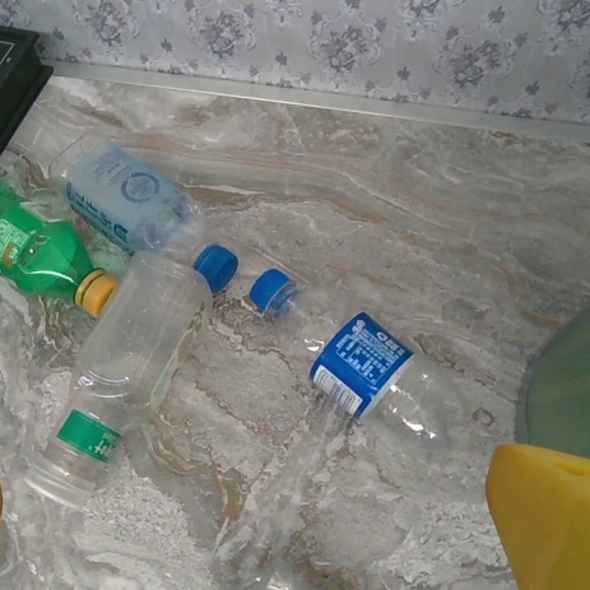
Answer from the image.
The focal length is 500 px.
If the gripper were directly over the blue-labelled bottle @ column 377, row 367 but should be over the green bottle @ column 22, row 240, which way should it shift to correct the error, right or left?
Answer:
left
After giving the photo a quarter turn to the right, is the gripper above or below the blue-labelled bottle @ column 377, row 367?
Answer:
above
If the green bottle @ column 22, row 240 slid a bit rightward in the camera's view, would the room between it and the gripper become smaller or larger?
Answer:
smaller
